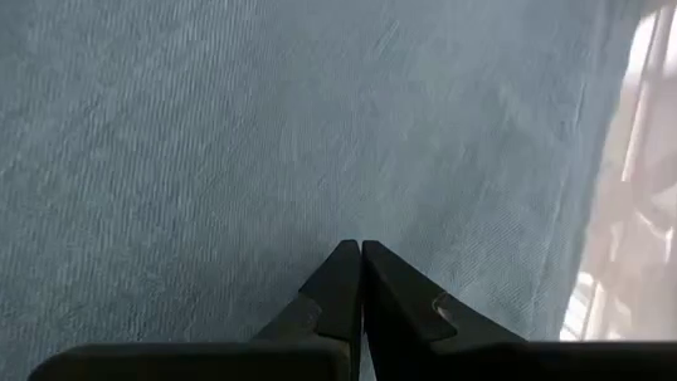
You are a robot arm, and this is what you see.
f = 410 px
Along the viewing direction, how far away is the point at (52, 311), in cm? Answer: 8.3cm
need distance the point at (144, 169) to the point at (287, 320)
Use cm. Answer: 5.6cm
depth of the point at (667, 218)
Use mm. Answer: 251mm
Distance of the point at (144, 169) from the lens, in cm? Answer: 9.6cm
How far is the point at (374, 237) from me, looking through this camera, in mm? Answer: 126mm
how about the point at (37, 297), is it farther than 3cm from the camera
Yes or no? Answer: yes
